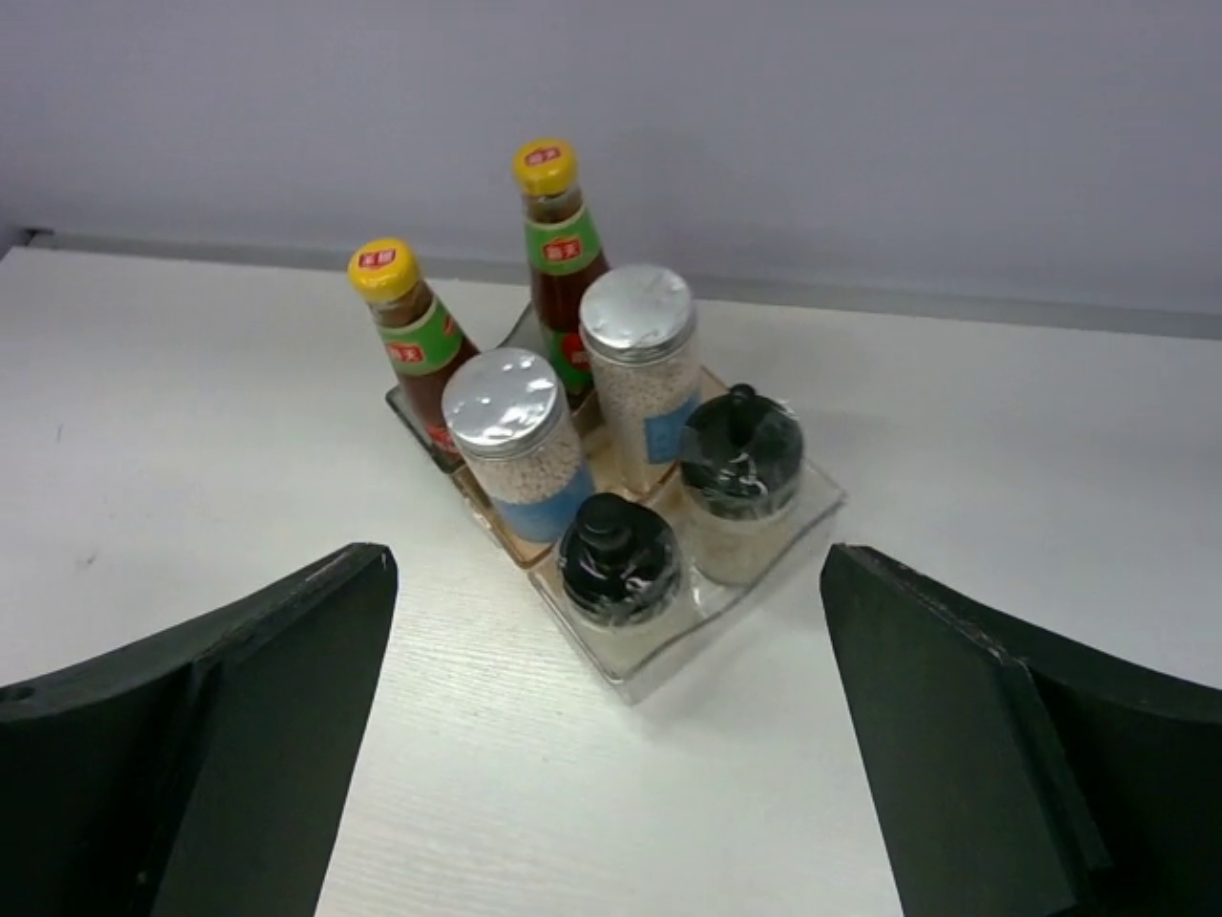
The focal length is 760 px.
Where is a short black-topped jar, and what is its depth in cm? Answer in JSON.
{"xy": [621, 562], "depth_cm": 33.8}
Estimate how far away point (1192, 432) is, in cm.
46.0
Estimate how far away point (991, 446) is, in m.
0.474
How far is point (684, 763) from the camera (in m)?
0.402
